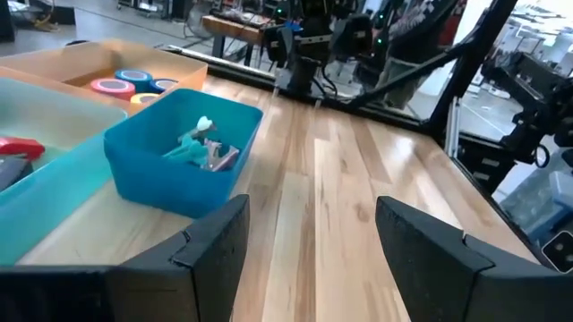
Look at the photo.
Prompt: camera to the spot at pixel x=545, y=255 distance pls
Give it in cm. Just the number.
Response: 39

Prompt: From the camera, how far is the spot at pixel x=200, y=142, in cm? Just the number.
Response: 38

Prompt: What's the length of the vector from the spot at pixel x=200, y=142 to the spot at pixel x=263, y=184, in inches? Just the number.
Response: 4

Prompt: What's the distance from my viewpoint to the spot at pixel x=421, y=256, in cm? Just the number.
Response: 8

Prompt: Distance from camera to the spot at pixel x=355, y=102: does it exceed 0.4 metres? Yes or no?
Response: yes

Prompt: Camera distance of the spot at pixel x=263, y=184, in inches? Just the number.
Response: 15

